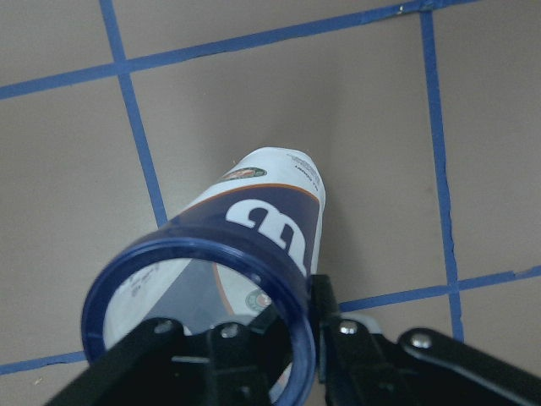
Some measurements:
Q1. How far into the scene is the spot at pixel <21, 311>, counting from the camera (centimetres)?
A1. 35.6 cm

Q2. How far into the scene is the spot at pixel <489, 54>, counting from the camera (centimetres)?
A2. 31.5 cm

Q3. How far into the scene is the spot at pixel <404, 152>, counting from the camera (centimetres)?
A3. 32.9 cm

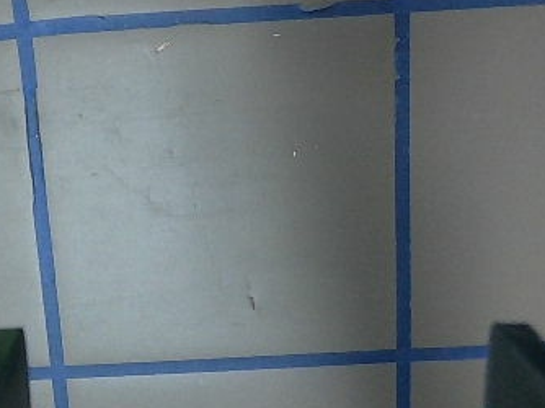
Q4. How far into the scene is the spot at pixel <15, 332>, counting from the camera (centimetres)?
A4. 13.6 cm

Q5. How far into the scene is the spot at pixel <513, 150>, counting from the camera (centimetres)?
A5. 51.4 cm

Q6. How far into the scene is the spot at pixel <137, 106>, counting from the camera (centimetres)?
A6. 48.6 cm

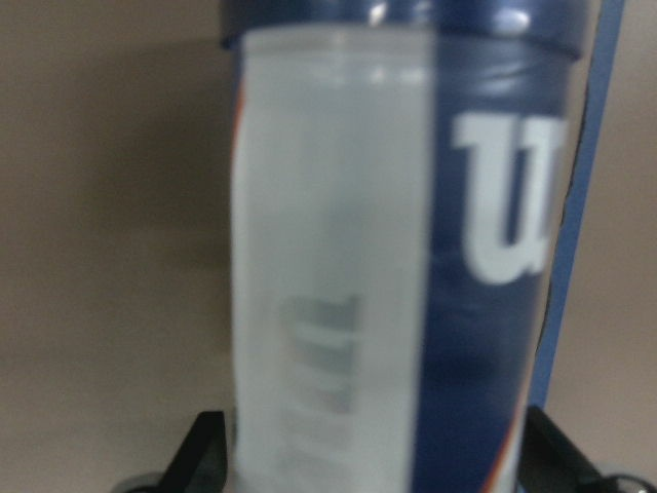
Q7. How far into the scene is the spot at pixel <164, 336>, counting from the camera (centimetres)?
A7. 15.3 cm

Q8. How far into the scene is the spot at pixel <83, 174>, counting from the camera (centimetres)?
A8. 13.4 cm

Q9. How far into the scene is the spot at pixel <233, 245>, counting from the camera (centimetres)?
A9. 15.2 cm

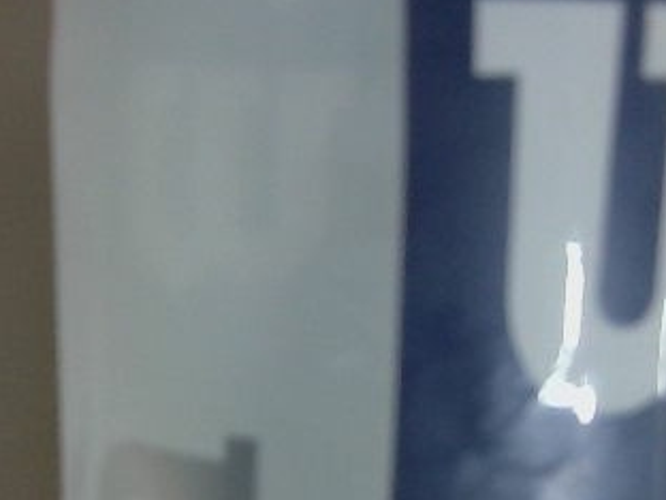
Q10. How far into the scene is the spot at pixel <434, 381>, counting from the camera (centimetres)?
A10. 7.5 cm

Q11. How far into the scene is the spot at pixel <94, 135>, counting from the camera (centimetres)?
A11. 8.3 cm

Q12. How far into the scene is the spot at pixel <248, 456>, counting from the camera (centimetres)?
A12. 7.7 cm

